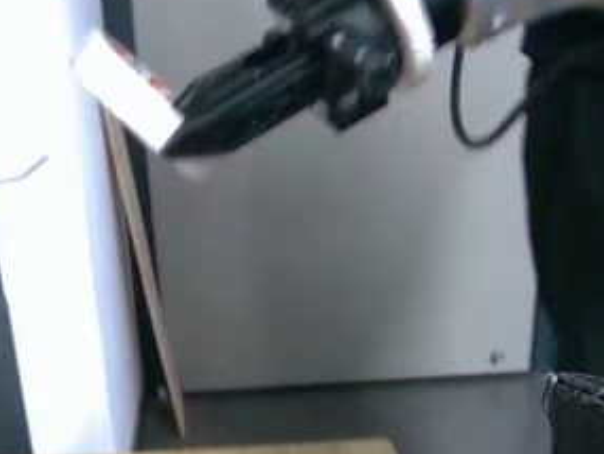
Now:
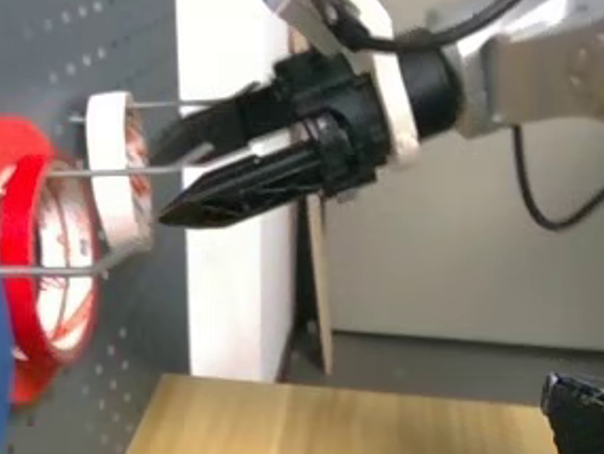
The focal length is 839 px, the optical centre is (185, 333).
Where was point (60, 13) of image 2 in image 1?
out of view
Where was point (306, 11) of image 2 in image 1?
moved
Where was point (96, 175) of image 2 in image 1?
out of view
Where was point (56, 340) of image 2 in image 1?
out of view
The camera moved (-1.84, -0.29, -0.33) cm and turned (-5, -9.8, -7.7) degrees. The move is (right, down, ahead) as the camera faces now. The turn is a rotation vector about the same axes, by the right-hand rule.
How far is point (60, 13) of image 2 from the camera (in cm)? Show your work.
Match in image 1: out of view, so can't triangulate
Estimated depth ≈ 39.2 cm
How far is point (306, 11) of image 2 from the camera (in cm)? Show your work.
Match in image 1: it moved, so can't triangulate
Estimated depth ≈ 37.5 cm
